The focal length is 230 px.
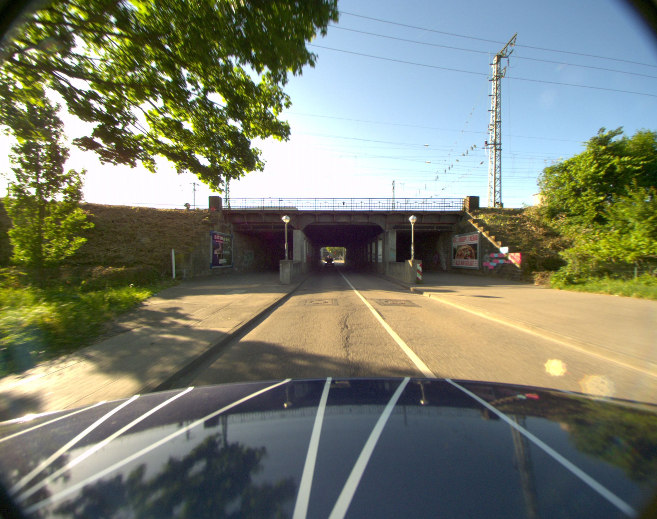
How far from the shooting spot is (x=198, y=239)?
15.6 m

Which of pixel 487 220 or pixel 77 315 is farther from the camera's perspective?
pixel 487 220

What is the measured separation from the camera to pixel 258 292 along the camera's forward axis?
36.2ft

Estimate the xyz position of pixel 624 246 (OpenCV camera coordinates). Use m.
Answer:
(13.84, -0.71, 10.84)

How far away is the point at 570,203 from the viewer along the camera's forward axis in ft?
50.2

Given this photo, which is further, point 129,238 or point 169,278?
point 129,238

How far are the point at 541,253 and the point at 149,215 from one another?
87.1 ft

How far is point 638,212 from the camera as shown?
29.2 ft

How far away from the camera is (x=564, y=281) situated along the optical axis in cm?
1056

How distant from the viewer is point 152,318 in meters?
6.23

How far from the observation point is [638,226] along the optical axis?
9.00 meters

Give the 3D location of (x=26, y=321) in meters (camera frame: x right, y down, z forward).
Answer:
(-6.13, 1.21, 4.67)

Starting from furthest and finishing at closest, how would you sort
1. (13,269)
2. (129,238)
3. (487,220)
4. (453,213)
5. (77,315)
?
(453,213) → (487,220) → (129,238) → (13,269) → (77,315)

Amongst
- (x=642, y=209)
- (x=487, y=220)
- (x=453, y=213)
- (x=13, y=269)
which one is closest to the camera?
(x=642, y=209)

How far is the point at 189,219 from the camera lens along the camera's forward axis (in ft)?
58.2

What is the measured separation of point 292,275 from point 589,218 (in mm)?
19295

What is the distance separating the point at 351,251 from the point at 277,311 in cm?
4383

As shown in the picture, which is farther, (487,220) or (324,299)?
(487,220)

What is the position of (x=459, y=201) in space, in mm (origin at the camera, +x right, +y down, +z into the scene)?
(11378, -5268, 20188)

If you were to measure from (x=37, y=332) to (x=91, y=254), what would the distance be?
37.7ft

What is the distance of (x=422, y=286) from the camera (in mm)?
13440

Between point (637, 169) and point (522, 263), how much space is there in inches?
413

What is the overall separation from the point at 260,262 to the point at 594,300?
27.6 meters
